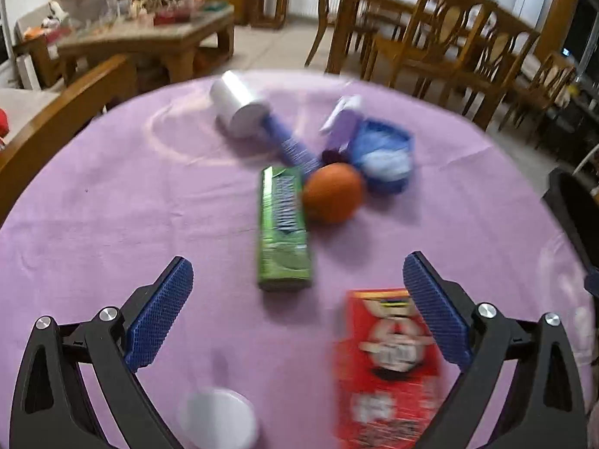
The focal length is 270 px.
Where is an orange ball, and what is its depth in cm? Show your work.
Position in the image: (334, 192)
Opposite edges: (302, 193), (363, 193)
Span in pixels = 363 - 302 = 61 px
Actual span ~ 3.9 cm
Distance from the camera = focal length * actual span / span in pixels = 270 * 3.9 / 61 = 17.3 cm
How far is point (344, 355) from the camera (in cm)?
11.4
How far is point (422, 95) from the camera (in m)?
1.978
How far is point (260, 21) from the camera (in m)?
2.709
